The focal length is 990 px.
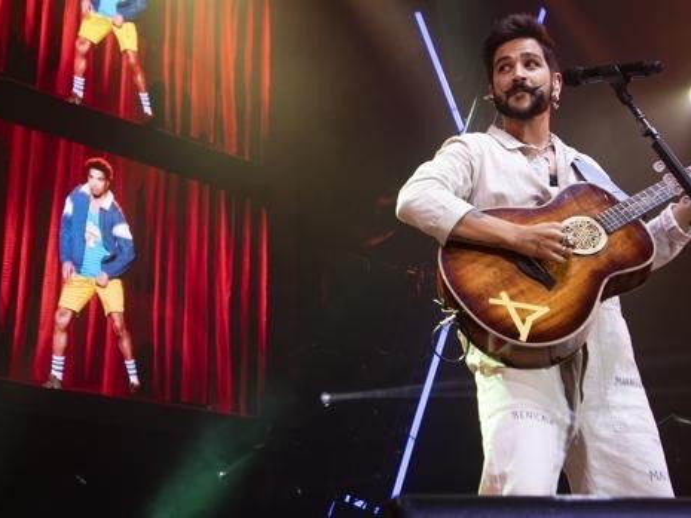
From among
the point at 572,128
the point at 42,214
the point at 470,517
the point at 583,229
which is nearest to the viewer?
the point at 470,517

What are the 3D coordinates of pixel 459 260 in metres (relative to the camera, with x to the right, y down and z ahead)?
(0.29, 0.00, 2.54)

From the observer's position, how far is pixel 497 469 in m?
2.33

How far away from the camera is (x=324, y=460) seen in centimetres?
706

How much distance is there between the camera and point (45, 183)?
6500 mm

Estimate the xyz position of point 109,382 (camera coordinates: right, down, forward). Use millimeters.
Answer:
(-1523, 795, 6424)

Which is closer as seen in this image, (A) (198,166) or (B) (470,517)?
(B) (470,517)

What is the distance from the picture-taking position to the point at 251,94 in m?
7.82

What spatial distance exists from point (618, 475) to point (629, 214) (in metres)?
0.73

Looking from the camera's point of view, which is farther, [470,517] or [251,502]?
[251,502]

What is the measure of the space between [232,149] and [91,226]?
1.45 m

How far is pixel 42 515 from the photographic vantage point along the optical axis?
21.0ft

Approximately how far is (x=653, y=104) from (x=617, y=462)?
5.63 meters

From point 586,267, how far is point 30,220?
4.61 metres

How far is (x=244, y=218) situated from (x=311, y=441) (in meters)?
1.75

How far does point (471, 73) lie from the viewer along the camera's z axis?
768cm

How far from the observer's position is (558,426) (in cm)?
242

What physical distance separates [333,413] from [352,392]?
0.72ft

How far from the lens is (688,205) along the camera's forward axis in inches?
112

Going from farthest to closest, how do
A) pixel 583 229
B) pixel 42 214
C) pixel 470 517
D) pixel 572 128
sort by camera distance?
pixel 572 128
pixel 42 214
pixel 583 229
pixel 470 517

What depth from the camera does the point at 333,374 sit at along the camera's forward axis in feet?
23.9

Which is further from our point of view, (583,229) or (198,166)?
(198,166)

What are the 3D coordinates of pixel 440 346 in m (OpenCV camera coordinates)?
(0.70, 0.64, 7.27)
